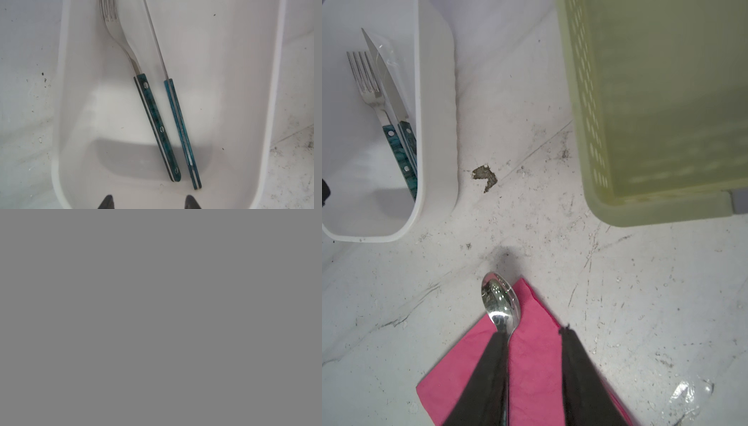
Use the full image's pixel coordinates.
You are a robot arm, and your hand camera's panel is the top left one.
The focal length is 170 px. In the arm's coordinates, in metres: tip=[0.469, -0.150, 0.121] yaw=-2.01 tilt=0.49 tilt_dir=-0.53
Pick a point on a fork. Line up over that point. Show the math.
Fork: at (155, 120)
Going straight down, the gripper lands at: (144, 160)
Gap right in the picture ≈ 0.011 m
Gap up in the picture ≈ 0.043 m
Picture right, in the arm's axes = (cos(yaw), sin(yaw)) = (cos(-2.01), sin(-2.01)) = (-0.425, -0.905)
Picture up, in the arm's axes = (-sin(yaw), cos(yaw)) = (0.905, -0.425)
Move = gap right × picture right + gap up × picture up = 0.011 × (-0.425, -0.905) + 0.043 × (0.905, -0.425) = (0.034, -0.028) m
Target = tip + move = (0.469, -0.150) + (0.034, -0.028) = (0.503, -0.178) m
Length of the move = √(0.034² + (-0.028)²) = 0.044 m
Lined up already (within 0.02 m)? 0.044 ≥ 0.02, so no
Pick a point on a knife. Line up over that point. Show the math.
Knife: at (180, 123)
Going straight down, the gripper lands at: (144, 160)
Gap right in the picture ≈ 0.038 m
Gap up in the picture ≈ 0.040 m
Picture right, in the arm's axes = (cos(yaw), sin(yaw)) = (cos(-2.01), sin(-2.01)) = (-0.425, -0.905)
Picture up, in the arm's axes = (-sin(yaw), cos(yaw)) = (0.905, -0.425)
Move = gap right × picture right + gap up × picture up = 0.038 × (-0.425, -0.905) + 0.040 × (0.905, -0.425) = (0.020, -0.051) m
Target = tip + move = (0.469, -0.150) + (0.020, -0.051) = (0.489, -0.201) m
Length of the move = √(0.020² + (-0.051)²) = 0.055 m
Lined up already (within 0.02 m)? 0.055 ≥ 0.02, so no
